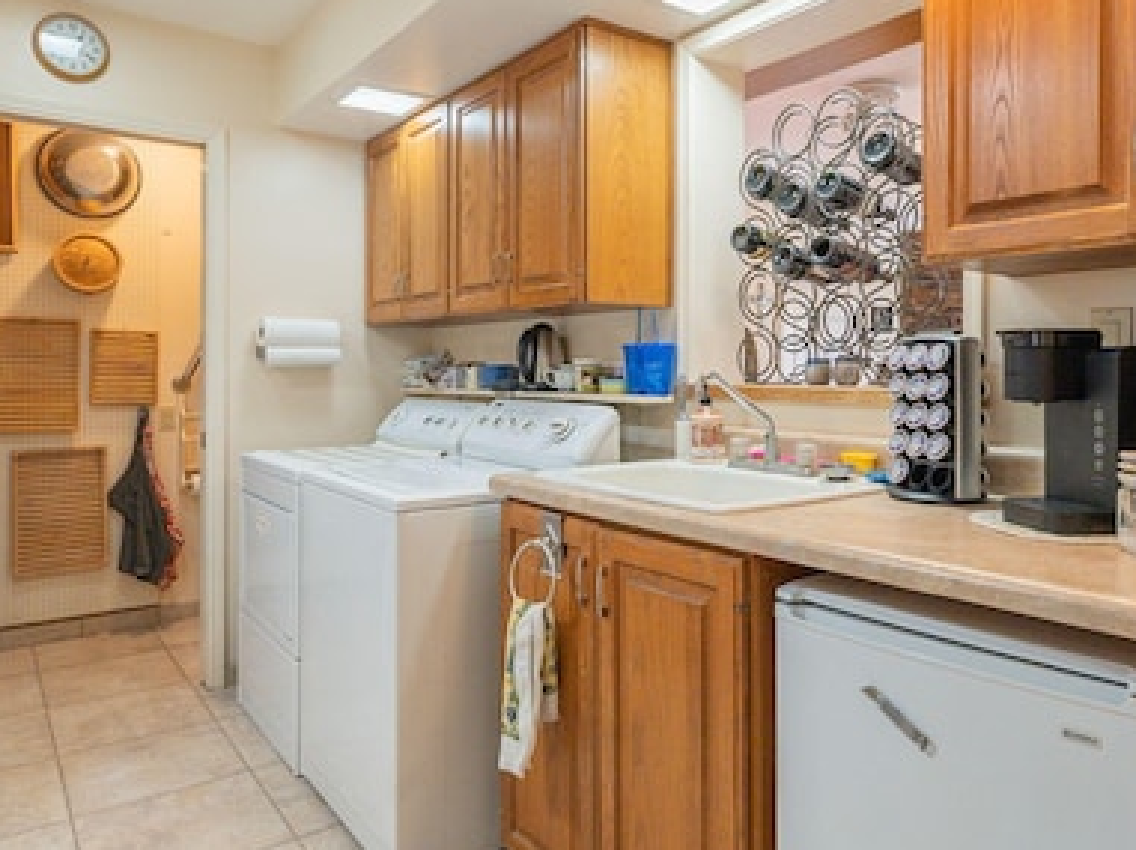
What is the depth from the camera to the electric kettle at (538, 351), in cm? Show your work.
Edge pixels: (543, 320), (543, 389)
Physical size across the view ≈ 24.3 cm
Apparent size = 389 - 320 = 69 px
Focal length ≈ 830 px
Distance from the camera = focal length * physical size / apparent size = 830 * 24.3 / 69 = 292.3 cm
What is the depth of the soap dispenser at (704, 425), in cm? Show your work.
Edge pixels: (705, 396), (707, 461)
Physical size across the view ≈ 18.1 cm
Apparent size = sqrt((707 - 705)^2 + (461 - 396)^2) = 65 px
Distance from the camera = focal length * physical size / apparent size = 830 * 18.1 / 65 = 231.1 cm
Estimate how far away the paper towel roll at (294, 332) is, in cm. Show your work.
Edge pixels: (258, 332), (342, 332)
Physical size across the view ≈ 34.3 cm
Apparent size = 342 - 258 = 84 px
Distance from the camera = focal length * physical size / apparent size = 830 * 34.3 / 84 = 338.9 cm
